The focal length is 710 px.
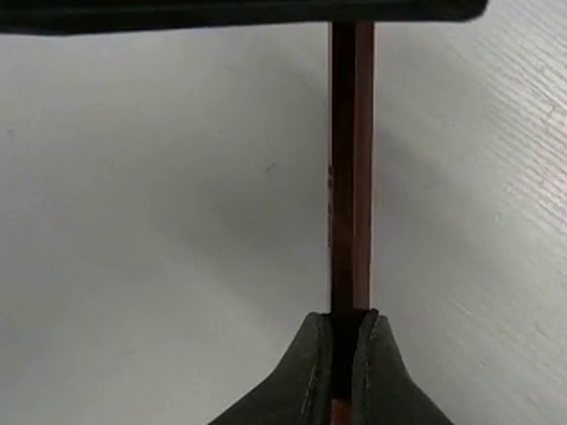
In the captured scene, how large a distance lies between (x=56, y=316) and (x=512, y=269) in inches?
8.46

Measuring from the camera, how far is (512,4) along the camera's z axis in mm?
283

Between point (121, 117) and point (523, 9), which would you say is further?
point (121, 117)

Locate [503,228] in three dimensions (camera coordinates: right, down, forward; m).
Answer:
(0.088, 0.006, 0.273)

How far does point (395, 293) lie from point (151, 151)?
0.134 metres

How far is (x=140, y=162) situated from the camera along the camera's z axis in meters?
0.341

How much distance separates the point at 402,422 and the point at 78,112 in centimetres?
30.4

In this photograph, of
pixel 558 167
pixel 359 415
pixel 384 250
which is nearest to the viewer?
pixel 359 415

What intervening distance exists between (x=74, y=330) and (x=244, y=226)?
0.325 feet

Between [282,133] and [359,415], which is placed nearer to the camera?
[359,415]

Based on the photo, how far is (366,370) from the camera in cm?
10.7

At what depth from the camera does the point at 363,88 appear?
133 mm

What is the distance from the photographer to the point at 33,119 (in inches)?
14.52

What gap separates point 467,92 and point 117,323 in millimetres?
189

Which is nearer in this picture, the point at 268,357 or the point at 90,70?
the point at 268,357

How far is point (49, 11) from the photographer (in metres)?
0.089

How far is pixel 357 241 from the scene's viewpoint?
0.451 feet

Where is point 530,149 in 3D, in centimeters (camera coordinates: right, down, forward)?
(9.8, -2.5, 27.3)

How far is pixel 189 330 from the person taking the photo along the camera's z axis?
1.052 feet

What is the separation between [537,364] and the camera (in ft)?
0.854

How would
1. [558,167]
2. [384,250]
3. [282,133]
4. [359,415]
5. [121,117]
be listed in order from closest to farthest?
[359,415]
[558,167]
[384,250]
[282,133]
[121,117]

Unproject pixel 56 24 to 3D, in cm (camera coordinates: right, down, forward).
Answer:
(-2.7, -2.3, 9.0)

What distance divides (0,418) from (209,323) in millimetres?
120
